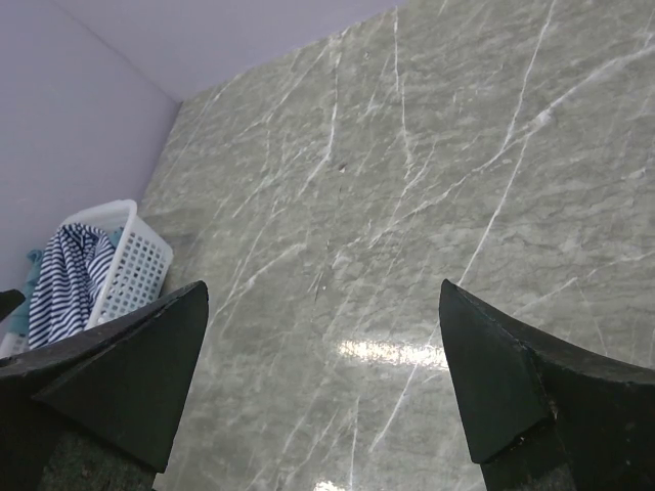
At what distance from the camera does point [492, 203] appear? 0.382 m
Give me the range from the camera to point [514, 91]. 0.419 m
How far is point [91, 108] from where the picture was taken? 0.796 m
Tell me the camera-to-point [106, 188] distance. 0.812 m
